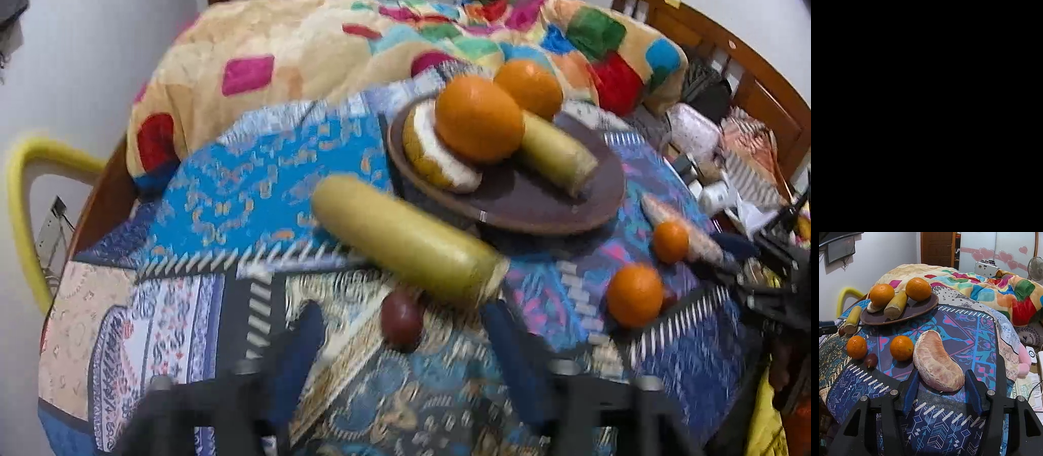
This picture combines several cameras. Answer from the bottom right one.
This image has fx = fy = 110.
- estimated width of the pink peeled pomelo segment near (937,359): 41 millimeters.
- closer to camera (the multicoloured blanket near (996,289) vs the small dark red fruit near (871,360)): The small dark red fruit.
- the pink peeled pomelo segment near (937,359) depth estimate: 118 millimeters.
